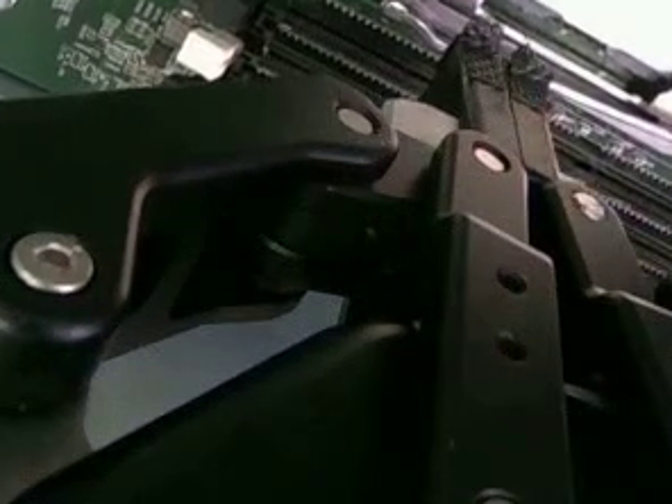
Please tell me the depth of pixel 455,266 as seen from the camera. Measure in cm. Answer in a sentence. -> In this image, the depth of pixel 455,266 is roughly 9.0 cm.
how far behind pixel 53,387, depth-wise, is pixel 155,119 (cm)? Answer in a sentence. -> The front-to-back separation from pixel 53,387 back to pixel 155,119 is 2.1 cm.
What's the camera's distance to pixel 595,275 (cm)? Answer in a sentence. -> From the viewpoint of this photo, pixel 595,275 is 10.6 cm away.
How far does pixel 219,128 lie from the point of view of this shot (cm)? Answer in a sentence. -> Looking through the camera, pixel 219,128 is about 9.8 cm away.
